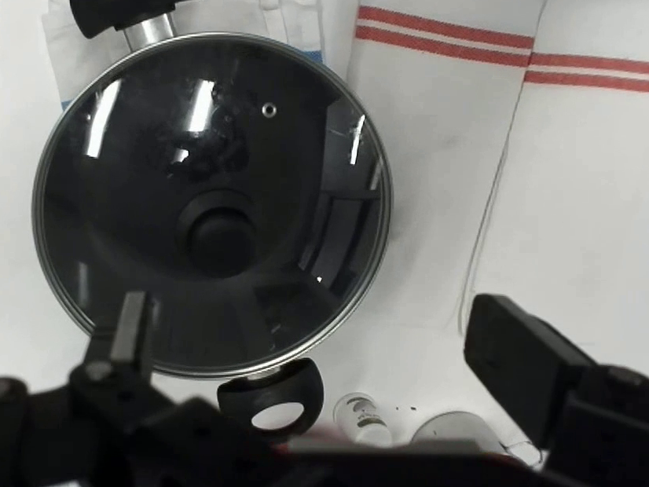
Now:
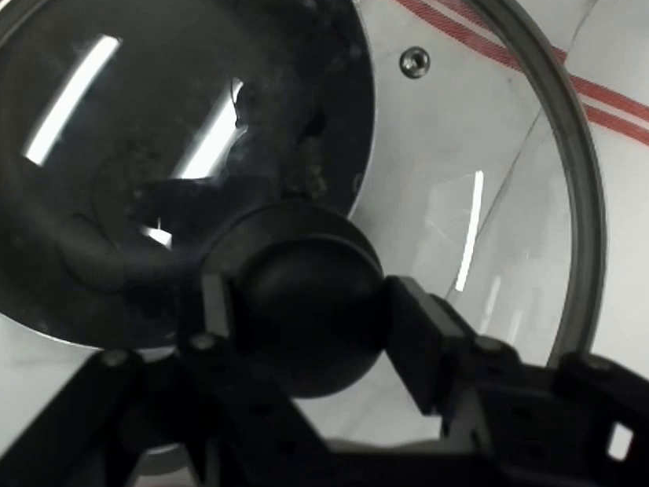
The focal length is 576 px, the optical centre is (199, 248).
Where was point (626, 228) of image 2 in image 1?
[615, 159]
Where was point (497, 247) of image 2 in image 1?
[508, 203]
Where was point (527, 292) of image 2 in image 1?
[541, 231]
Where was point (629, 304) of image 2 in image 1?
[630, 217]
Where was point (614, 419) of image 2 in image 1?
on the gripper
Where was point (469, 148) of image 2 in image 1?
[468, 134]
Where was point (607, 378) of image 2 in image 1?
on the gripper
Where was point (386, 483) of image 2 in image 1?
on the gripper
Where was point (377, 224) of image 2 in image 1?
[406, 211]
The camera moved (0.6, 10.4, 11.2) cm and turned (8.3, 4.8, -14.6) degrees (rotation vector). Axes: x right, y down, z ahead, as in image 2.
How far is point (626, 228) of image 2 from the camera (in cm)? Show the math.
Same point in image 1: (615, 159)
Lens distortion: small
With the camera's turn undone = (615, 159) rotated by (-8.3, -4.8, 14.6) degrees = (544, 341)
Shift in y = 341 - 228 = 113 px
Pixels from centre = 341 - 248 = 93 px
Depth = (focal length * move down - pixels from centre * move ahead) / shift = (576 * 10.4 - 93 * 11.2) / 113 = (5990.4 - 1041.6) / 113 = 4948.8 / 113 = 43.8 cm
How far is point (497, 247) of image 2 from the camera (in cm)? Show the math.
Same point in image 1: (508, 203)
Lens distortion: small
With the camera's turn undone = (508, 203) rotated by (-8.3, -4.8, 14.6) degrees = (442, 357)
Shift in y = 357 - 247 = 110 px
Pixels from centre = 357 - 248 = 109 px
Depth = (focal length * move down - pixels from centre * move ahead) / shift = (576 * 10.4 - 109 * 11.2) / 110 = (5990.4 - 1220.8) / 110 = 4769.6 / 110 = 43.4 cm
